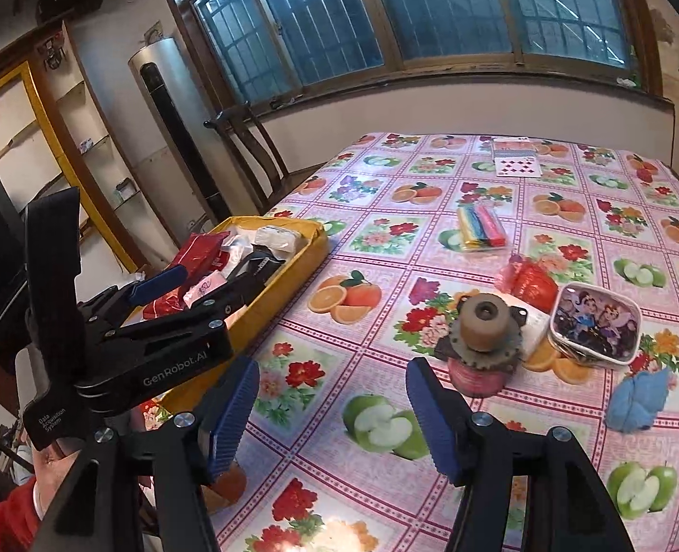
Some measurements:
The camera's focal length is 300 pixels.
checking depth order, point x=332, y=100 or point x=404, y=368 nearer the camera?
point x=404, y=368

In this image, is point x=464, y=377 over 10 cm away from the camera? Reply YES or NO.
YES

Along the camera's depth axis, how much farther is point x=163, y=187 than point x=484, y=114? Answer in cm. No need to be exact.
78

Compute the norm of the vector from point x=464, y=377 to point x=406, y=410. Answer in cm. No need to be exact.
6

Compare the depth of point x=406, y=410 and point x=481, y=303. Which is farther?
point x=406, y=410

